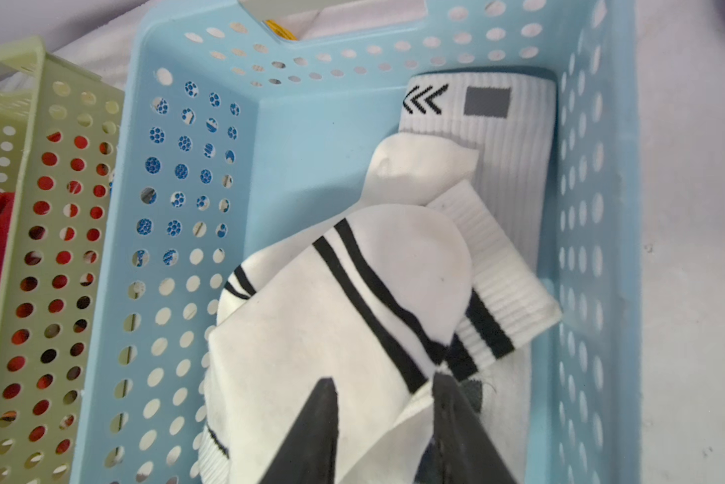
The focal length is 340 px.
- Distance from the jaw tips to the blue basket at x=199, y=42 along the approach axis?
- I'd say 12.9 centimeters.
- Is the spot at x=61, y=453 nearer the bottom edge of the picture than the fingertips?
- Yes.
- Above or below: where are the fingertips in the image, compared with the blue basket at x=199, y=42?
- The fingertips appear below the blue basket at x=199, y=42 in the image.
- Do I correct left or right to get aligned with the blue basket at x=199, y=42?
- Looks like left.
